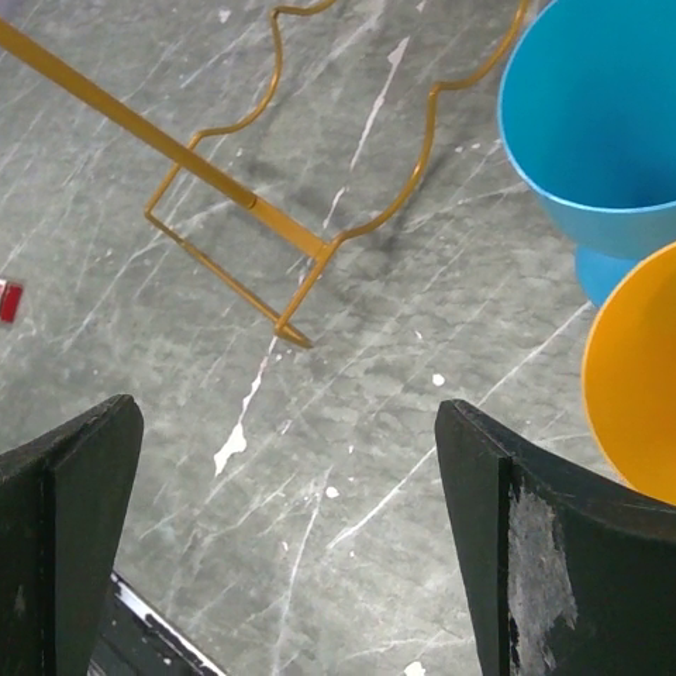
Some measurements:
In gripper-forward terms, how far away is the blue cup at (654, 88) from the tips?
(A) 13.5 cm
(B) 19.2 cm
A
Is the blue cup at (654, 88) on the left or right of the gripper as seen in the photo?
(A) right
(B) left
A
